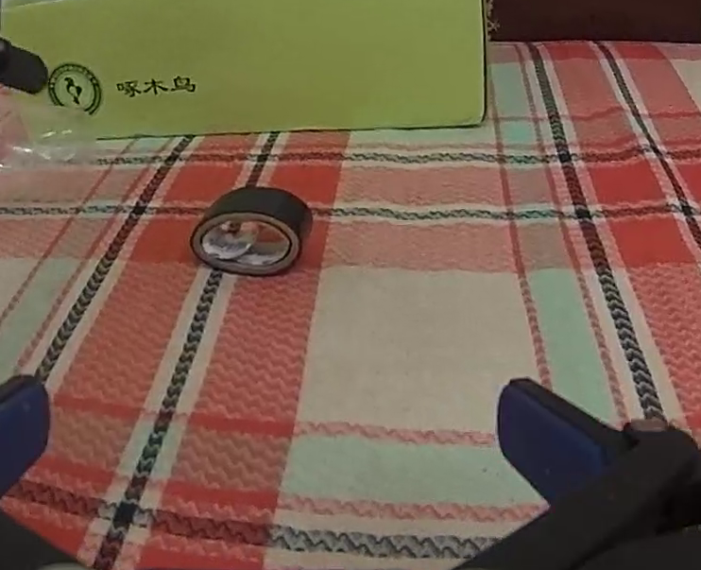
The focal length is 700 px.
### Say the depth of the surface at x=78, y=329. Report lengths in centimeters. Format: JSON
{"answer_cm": 25.0}

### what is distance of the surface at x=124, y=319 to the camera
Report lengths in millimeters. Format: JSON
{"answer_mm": 255}

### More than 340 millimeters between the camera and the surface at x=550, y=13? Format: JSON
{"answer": true}

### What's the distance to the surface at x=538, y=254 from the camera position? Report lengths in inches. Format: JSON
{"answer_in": 10.9}

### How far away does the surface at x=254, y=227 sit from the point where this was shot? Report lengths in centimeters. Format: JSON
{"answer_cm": 26.4}

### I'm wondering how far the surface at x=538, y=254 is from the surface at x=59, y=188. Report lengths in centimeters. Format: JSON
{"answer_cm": 23.9}

